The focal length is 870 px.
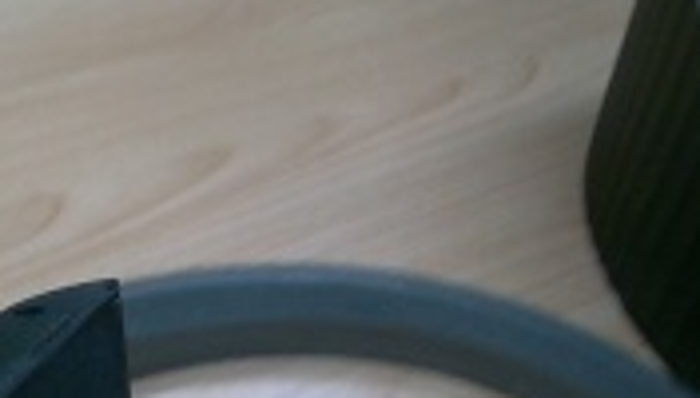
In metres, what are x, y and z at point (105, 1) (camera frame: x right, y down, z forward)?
(-0.082, -0.066, 0.305)

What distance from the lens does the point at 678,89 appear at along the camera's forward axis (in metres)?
0.198

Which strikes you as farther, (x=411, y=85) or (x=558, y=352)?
(x=411, y=85)

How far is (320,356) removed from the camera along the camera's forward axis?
8.32 inches

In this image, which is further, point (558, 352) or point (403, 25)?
point (403, 25)

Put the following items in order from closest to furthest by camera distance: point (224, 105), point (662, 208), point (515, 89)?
1. point (662, 208)
2. point (224, 105)
3. point (515, 89)

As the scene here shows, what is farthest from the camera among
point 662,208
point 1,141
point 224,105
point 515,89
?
point 515,89

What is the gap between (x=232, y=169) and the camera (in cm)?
25.5

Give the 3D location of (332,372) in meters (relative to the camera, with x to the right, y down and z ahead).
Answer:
(-0.004, 0.042, 0.209)

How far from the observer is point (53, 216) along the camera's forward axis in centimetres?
23.5

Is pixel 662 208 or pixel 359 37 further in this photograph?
pixel 359 37

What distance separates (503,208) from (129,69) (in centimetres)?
12.6

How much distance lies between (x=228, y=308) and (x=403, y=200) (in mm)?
64

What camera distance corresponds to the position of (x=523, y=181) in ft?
0.870

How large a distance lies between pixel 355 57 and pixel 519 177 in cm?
7.2

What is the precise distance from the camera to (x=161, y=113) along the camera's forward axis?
10.56 inches

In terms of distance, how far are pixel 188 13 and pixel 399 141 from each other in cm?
9.0

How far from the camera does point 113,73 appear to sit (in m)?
0.279

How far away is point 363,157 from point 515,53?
83 mm

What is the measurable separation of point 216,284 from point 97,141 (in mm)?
64

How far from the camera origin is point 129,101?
0.887ft

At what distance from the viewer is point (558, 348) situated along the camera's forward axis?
0.219m

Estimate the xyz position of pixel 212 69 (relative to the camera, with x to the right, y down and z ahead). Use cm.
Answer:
(-4.4, -4.1, 28.5)
